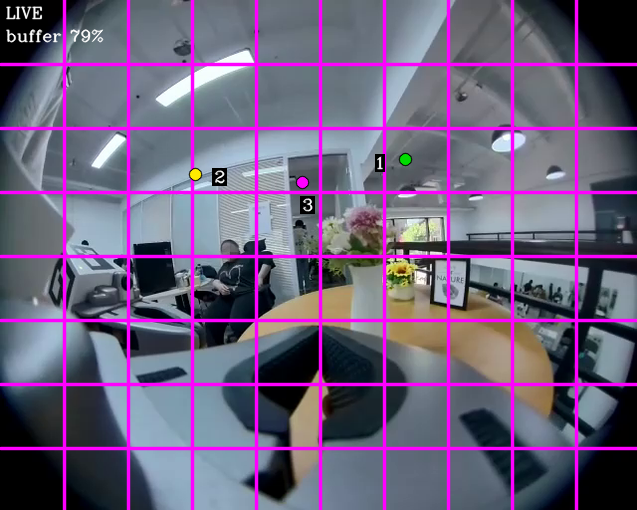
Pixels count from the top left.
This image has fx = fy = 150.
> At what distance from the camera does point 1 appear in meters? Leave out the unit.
3.18
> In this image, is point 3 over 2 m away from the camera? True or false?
True.
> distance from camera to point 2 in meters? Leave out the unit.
1.81
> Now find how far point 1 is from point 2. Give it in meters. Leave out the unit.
4.57
